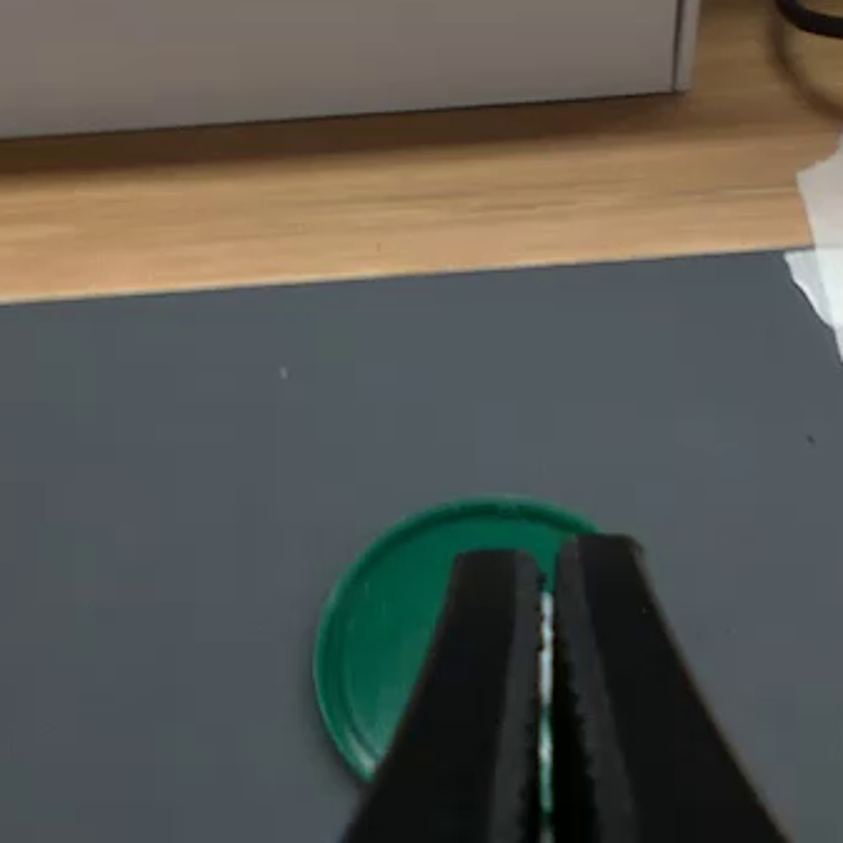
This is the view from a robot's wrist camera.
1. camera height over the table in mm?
359 mm
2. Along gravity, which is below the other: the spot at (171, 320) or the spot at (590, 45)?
The spot at (171, 320)
